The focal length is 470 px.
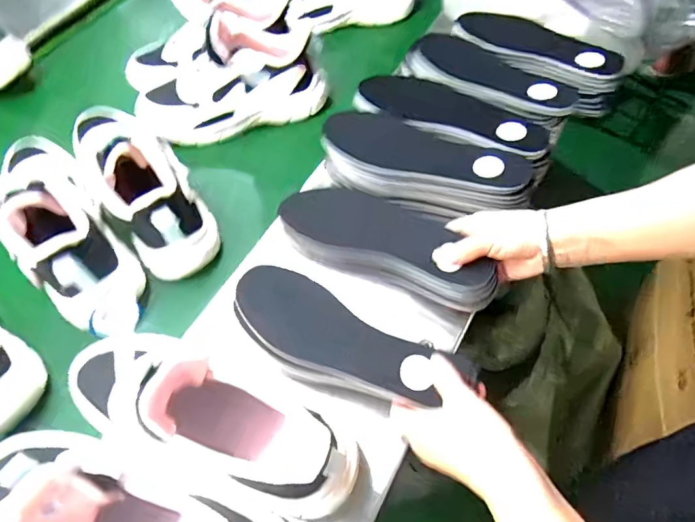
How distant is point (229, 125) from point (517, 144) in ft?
1.198

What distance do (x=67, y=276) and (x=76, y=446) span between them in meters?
0.152

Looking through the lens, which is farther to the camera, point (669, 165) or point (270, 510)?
point (669, 165)

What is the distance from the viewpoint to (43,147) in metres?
0.579

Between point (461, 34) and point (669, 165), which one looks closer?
point (461, 34)

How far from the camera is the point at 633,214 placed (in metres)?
0.371

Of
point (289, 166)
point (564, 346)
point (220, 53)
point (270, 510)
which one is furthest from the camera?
point (564, 346)

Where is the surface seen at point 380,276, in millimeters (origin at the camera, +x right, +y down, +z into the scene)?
(33, 15, 474)

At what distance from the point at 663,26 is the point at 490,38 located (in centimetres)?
20.8

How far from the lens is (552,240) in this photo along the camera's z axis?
1.273ft

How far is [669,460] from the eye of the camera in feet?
1.589

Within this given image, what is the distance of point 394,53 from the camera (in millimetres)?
809

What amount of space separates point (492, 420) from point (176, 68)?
61.1 cm

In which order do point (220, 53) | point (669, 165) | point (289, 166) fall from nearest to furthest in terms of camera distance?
point (220, 53) → point (289, 166) → point (669, 165)

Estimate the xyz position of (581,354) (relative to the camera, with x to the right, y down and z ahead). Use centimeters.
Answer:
(43.9, 17.6, 88.6)

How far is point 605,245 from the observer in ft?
1.242

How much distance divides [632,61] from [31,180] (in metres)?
0.700

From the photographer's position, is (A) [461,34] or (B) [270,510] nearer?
(B) [270,510]

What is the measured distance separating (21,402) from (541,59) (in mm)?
689

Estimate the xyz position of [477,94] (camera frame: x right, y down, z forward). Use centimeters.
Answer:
(15.4, -19.7, 55.7)

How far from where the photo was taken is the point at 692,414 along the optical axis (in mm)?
693

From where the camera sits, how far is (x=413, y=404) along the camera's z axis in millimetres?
369

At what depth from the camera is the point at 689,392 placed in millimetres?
704
